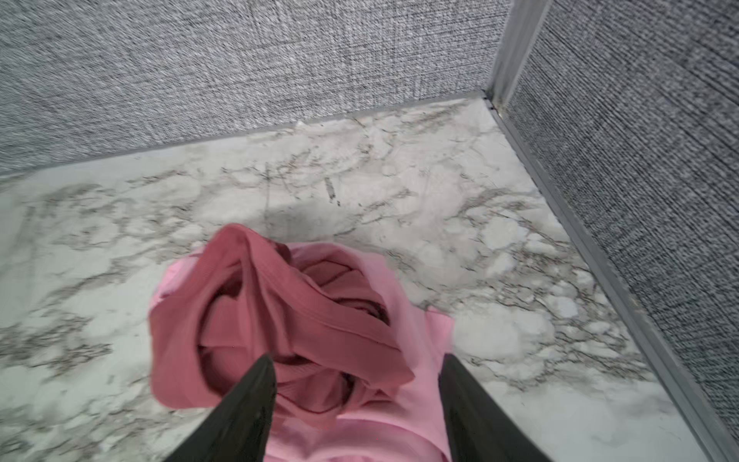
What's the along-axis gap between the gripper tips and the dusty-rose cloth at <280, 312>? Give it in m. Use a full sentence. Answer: Looking down the gripper's axis, the fingertips are behind the dusty-rose cloth at <280, 312> by 0.078 m.
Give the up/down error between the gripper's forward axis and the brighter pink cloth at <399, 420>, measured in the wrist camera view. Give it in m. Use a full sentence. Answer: The up/down move of the end effector in its own frame that lines it up with the brighter pink cloth at <399, 420> is 0.127 m down.
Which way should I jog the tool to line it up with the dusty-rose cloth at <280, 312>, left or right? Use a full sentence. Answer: The side of the gripper that the dusty-rose cloth at <280, 312> is on is the left.
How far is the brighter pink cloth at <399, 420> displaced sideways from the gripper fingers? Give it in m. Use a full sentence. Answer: Relative to the jaws, the side-to-side position of the brighter pink cloth at <399, 420> is 0.032 m to the right.
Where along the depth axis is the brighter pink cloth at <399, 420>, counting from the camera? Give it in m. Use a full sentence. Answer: Judging by eye, the brighter pink cloth at <399, 420> is 0.196 m from the camera.
